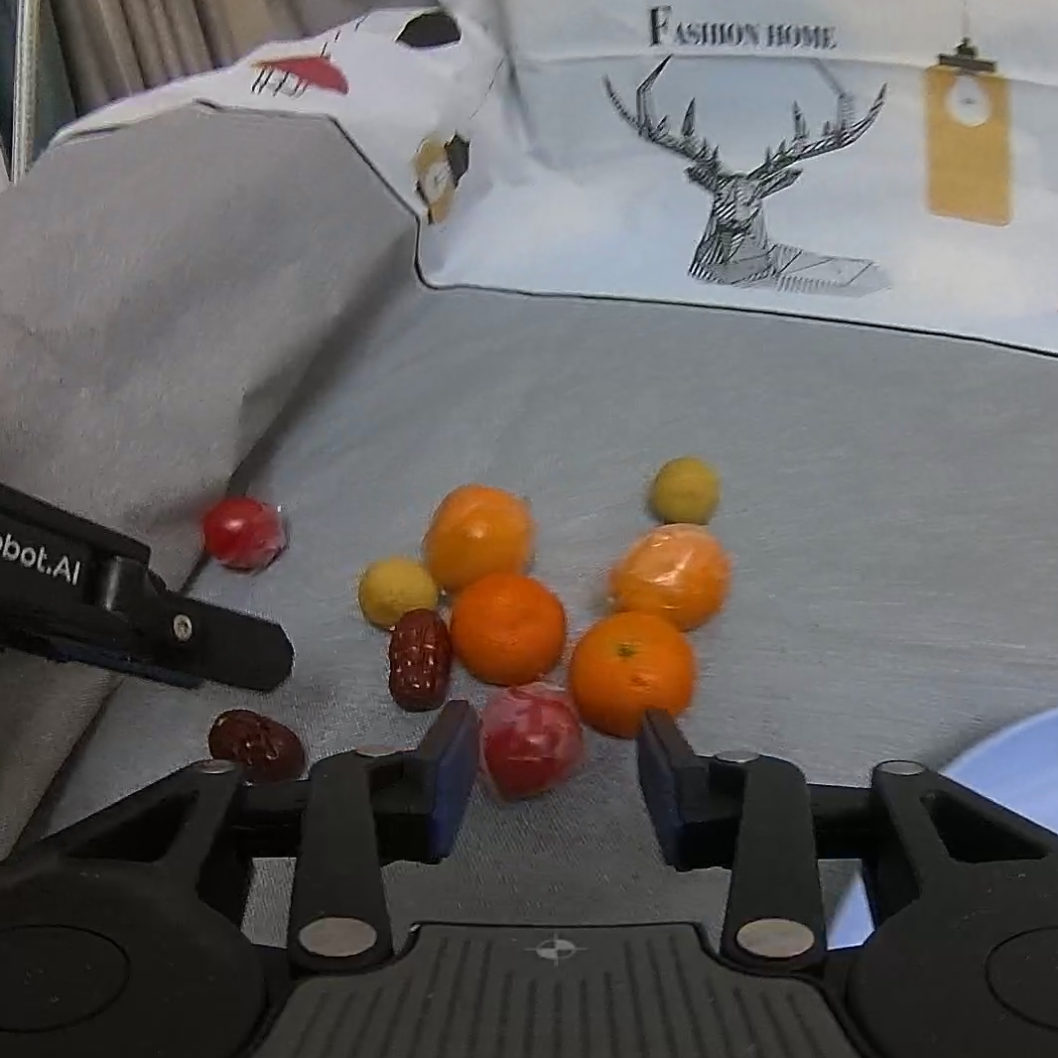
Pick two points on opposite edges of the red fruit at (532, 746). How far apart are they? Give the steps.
Real size ≈ 3.1 cm
Edge pixels: (521, 686), (541, 792)
Size in pixels = √((541 − 521)² + (792 − 686)²) = 108 px
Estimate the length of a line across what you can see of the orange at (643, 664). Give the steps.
Real size ≈ 3.7 cm
Edge pixels: (575, 698), (688, 643)
Size in pixels = √((688 − 575)² + (698 − 643)²) = 126 px
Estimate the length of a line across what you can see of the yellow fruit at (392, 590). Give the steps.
Real size ≈ 2.7 cm
Edge pixels: (360, 603), (431, 575)
Size in pixels = √((431 − 360)² + (603 − 575)²) = 76 px
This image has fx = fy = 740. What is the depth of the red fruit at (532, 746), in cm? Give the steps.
Depth = focal length × real size ÷ size in pixels = 740 × 3.1 ÷ 108 = 21.2 cm
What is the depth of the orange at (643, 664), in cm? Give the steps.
Depth = focal length × real size ÷ size in pixels = 740 × 3.7 ÷ 126 = 21.7 cm
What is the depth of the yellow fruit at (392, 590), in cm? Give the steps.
Depth = focal length × real size ÷ size in pixels = 740 × 2.7 ÷ 76 = 26.3 cm
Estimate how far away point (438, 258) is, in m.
0.457
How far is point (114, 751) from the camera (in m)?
0.239
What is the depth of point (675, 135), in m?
0.465
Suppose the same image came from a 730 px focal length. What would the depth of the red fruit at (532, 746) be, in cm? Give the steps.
Depth = focal length × real size ÷ size in pixels = 730 × 3.1 ÷ 108 = 21.0 cm
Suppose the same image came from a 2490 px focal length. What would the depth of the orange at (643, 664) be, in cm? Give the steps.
Depth = focal length × real size ÷ size in pixels = 2490 × 3.7 ÷ 126 = 73.1 cm
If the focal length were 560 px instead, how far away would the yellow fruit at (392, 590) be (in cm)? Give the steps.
Depth = focal length × real size ÷ size in pixels = 560 × 2.7 ÷ 76 = 19.9 cm
